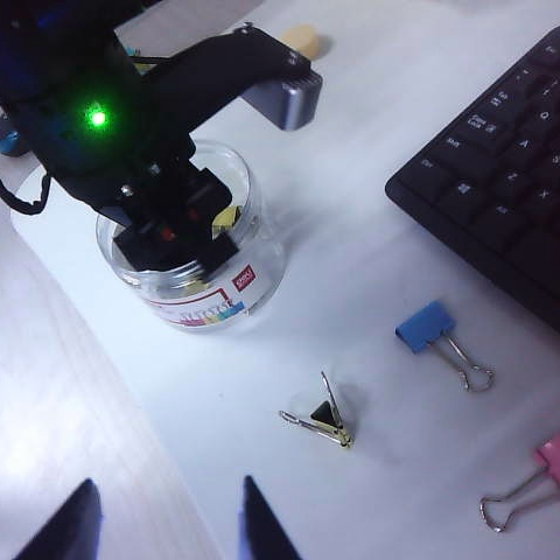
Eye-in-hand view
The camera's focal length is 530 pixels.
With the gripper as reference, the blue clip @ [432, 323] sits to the right.
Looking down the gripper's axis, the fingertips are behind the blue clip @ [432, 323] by 15.9 centimeters.
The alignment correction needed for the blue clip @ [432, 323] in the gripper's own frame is 11.2 centimeters right and 8.0 centimeters down.
